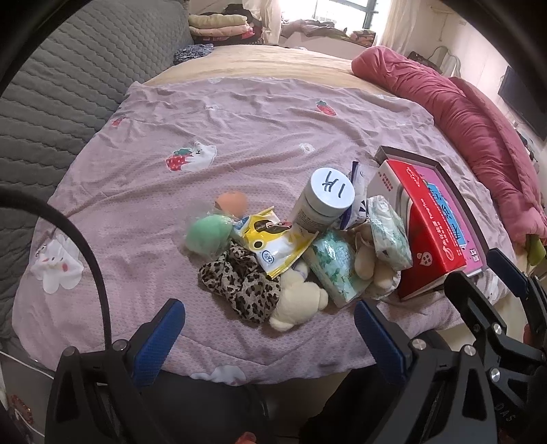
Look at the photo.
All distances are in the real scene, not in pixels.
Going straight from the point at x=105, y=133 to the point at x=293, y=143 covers 18.3 inches.
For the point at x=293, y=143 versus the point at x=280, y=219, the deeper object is the point at x=293, y=143.
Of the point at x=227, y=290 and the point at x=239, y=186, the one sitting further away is the point at x=239, y=186.
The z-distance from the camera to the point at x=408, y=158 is 15.5 inches.
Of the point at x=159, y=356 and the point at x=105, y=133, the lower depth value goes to the point at x=159, y=356.
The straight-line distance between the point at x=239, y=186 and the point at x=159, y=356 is 10.1 inches.
